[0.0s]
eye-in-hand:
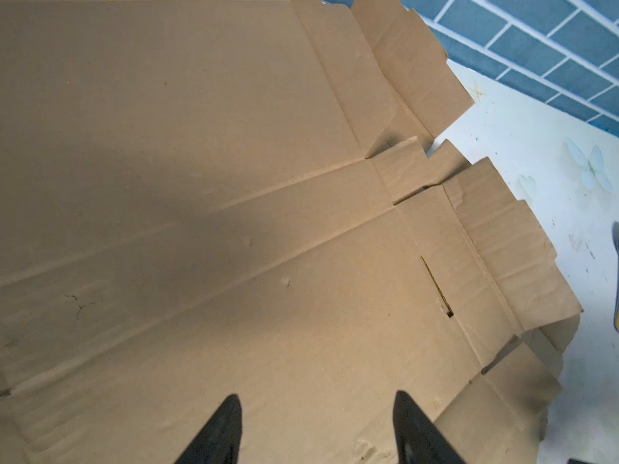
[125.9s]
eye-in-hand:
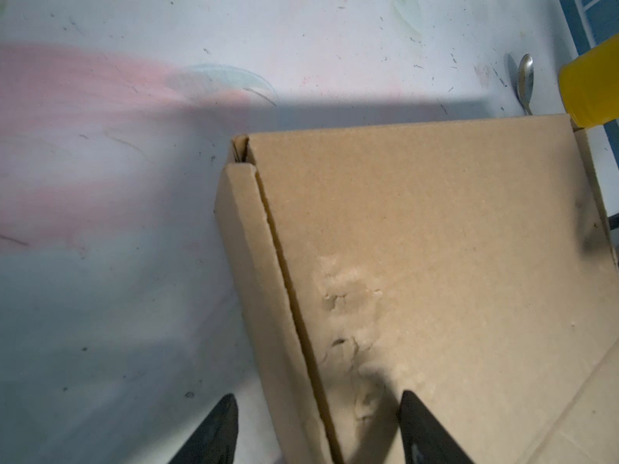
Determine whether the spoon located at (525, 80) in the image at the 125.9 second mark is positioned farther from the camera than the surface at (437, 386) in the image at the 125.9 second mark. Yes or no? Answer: Yes.
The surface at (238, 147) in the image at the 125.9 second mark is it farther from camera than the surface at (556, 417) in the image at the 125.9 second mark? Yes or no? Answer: No.
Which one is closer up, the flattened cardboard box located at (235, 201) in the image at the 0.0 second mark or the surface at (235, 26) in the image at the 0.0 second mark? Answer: The flattened cardboard box located at (235, 201) in the image at the 0.0 second mark is closest.
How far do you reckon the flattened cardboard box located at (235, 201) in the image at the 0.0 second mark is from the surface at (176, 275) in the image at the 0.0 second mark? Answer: They're about 0.064 m apart.
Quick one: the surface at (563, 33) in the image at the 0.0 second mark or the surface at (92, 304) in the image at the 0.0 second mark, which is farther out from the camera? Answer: The surface at (563, 33) in the image at the 0.0 second mark is deeper.
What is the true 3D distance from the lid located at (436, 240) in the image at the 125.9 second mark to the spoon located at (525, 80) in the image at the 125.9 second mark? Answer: Roughly 0.296 m in a straight line.
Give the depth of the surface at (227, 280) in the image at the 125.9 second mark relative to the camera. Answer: It's 0.125 m away.
